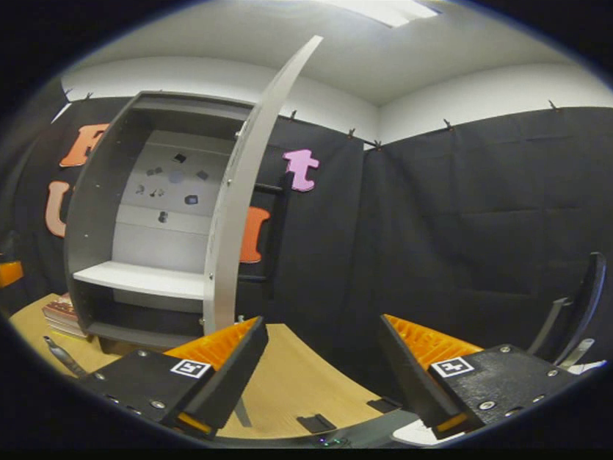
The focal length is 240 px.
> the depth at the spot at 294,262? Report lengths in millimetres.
around 1227 millimetres
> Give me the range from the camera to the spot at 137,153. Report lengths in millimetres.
around 692 millimetres
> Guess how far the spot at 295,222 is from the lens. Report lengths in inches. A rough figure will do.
around 49 inches
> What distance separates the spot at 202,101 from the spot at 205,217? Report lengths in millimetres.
around 485 millimetres
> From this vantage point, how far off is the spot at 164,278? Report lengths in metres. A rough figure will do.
around 0.62 metres
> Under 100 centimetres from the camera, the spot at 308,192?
no
